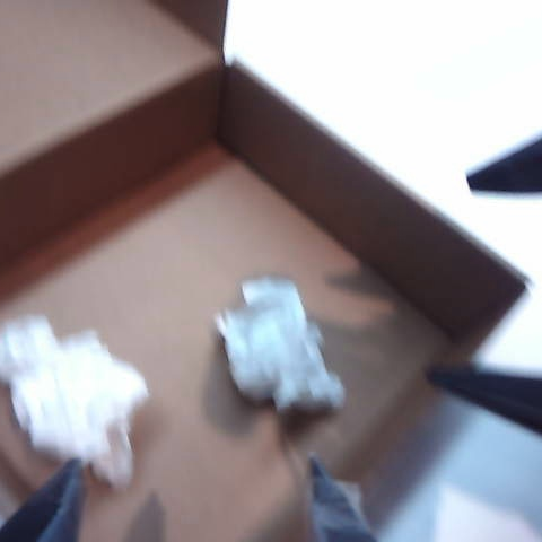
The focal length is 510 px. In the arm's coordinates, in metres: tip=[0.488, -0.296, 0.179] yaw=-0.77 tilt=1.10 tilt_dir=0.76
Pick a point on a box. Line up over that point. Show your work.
Box: pixel (80, 169)
Going straight down, the gripper lands: below the picture
Offset right in the picture: about -0.063 m
Offset up in the picture: about 0.150 m
Picture right, in the arm's axes = (cos(yaw), sin(yaw)) = (cos(-0.77), sin(-0.77)) = (0.718, -0.696)
Picture up, in the arm's axes = (-sin(yaw), cos(yaw)) = (0.696, 0.718)
Move = offset right * picture right + offset up * picture up = -0.063 * (0.718, -0.696) + 0.150 * (0.696, 0.718) = (0.059, 0.152) m
New position = tip + move = (0.488, -0.296) + (0.059, 0.152) = (0.547, -0.144) m
Distance to move = sqrt(0.059^2 + 0.152^2) = 0.163 m
Lined up before moving (within 0.02 m)? 0.163 >= 0.02, so no
